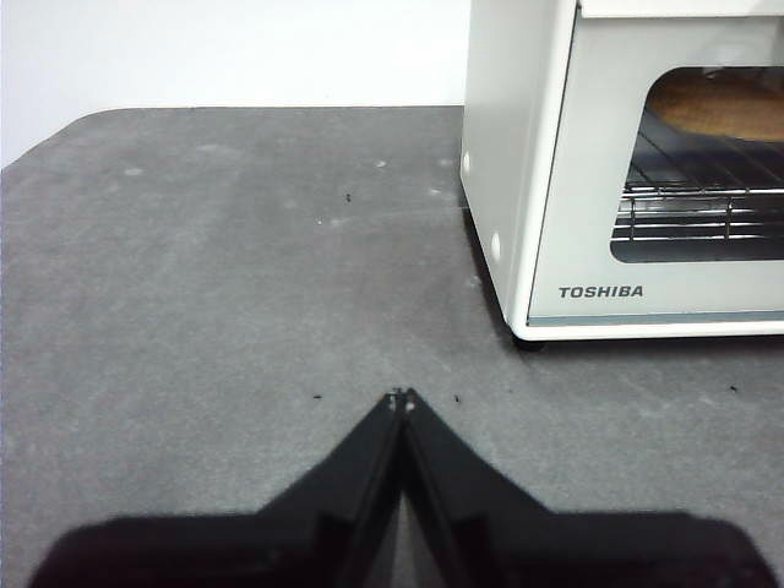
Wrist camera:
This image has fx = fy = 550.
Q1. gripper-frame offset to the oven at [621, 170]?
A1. right: 9.0 centimetres; up: 3.8 centimetres; forward: 12.9 centimetres

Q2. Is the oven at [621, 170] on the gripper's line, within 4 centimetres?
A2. no

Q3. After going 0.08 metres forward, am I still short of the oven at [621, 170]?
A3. yes

